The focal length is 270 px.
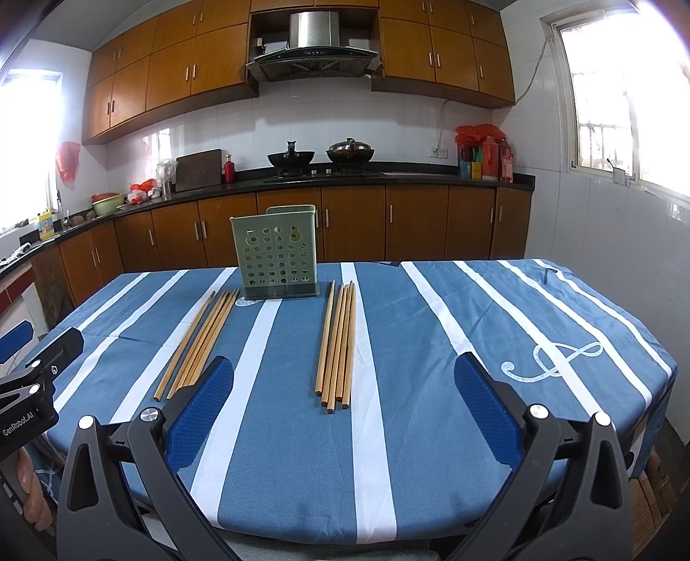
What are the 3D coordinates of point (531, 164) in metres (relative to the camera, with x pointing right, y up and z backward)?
(1.374, 0.849, -1.461)

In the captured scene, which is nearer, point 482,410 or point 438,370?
point 482,410

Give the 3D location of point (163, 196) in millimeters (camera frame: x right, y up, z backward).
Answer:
(-1355, 624, -1586)

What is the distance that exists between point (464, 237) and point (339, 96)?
1.370 m

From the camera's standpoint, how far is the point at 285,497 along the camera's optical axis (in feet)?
0.465

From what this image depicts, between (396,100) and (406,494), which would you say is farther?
(396,100)

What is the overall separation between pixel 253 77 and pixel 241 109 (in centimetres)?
30.6

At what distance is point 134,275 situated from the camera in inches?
20.95

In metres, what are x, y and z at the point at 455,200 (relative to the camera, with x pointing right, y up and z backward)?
(0.686, 0.499, -1.505)

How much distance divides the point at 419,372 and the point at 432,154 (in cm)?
206.6

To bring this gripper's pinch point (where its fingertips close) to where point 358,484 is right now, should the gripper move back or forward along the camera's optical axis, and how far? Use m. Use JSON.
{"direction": "forward", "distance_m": 0.025}

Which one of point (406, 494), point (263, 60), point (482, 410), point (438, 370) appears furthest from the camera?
point (263, 60)

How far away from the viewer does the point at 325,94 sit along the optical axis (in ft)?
5.383

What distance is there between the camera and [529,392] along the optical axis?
0.699 feet

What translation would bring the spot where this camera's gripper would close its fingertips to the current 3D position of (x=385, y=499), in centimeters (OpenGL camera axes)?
(2.8, -12.0, -1.2)

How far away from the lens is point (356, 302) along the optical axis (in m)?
0.410

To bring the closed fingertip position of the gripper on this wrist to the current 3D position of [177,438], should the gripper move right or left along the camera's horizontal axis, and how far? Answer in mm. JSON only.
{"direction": "left", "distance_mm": 51}

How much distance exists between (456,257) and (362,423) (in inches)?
64.89

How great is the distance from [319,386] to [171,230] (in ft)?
5.294

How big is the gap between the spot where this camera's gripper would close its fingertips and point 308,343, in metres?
0.199

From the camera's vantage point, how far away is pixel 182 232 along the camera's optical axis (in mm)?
1408

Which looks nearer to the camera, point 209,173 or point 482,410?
point 482,410

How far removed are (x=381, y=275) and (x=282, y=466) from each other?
1.267 ft

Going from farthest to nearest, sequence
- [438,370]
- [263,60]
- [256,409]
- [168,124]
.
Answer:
1. [168,124]
2. [263,60]
3. [438,370]
4. [256,409]

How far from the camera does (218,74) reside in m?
1.191

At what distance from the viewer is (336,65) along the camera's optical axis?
137.5 cm

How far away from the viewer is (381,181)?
142.7 centimetres
